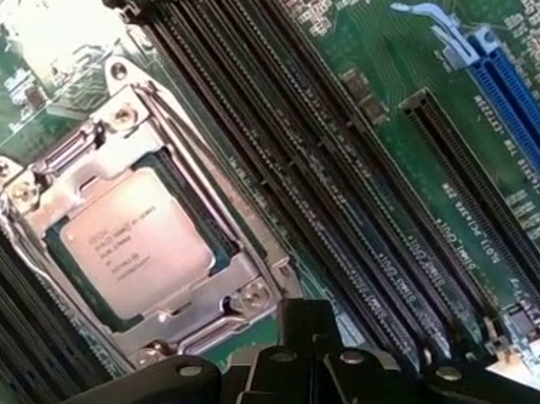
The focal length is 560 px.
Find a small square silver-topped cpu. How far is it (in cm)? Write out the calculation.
Pixel: (136, 244)
Edges: (102, 196), (172, 295)
Apparent size = √((172 − 102)² + (295 − 196)²) = 121 px
Actual size ≈ 3.9 cm
Distance = focal length × actual size ÷ apparent size = 560 × 3.9 ÷ 121 = 18.0 cm
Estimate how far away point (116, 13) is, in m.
0.172
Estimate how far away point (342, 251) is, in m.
0.169
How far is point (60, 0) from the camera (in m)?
0.175
